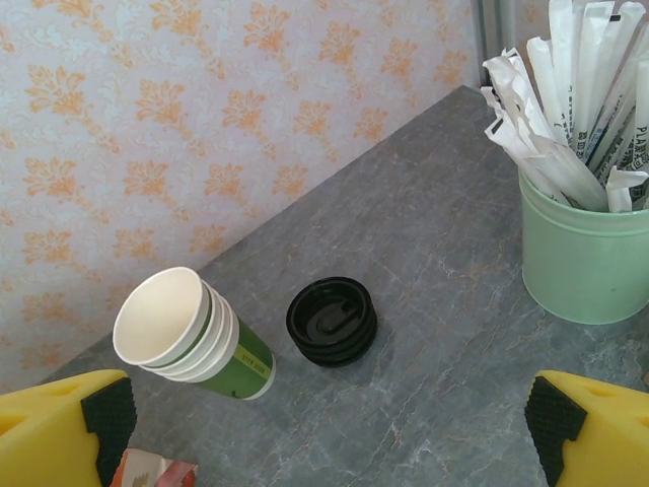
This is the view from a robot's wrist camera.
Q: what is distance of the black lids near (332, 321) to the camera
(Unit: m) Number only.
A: 0.413
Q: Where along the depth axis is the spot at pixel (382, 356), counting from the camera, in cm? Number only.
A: 40.3
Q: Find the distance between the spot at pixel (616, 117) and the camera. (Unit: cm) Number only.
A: 24.6
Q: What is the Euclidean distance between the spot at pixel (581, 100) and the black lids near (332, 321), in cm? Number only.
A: 28.5
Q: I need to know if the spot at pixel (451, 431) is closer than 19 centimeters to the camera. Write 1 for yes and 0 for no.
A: 0
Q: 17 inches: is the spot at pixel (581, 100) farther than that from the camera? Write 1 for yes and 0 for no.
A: 0
